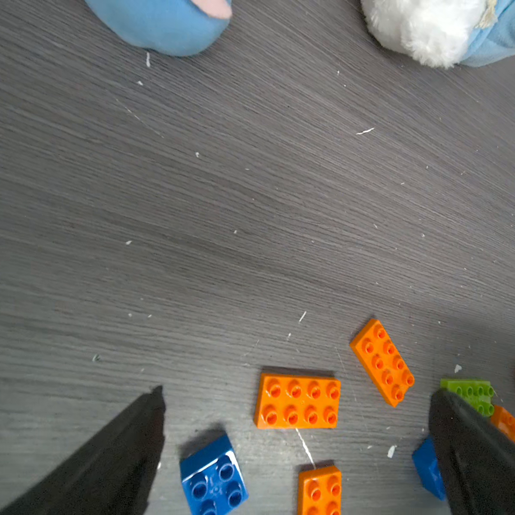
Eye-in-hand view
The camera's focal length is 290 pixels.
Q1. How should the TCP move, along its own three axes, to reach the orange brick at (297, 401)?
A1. 5 millimetres to the right, then 96 millimetres down, then 75 millimetres forward

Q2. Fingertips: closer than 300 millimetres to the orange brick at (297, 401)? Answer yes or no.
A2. yes

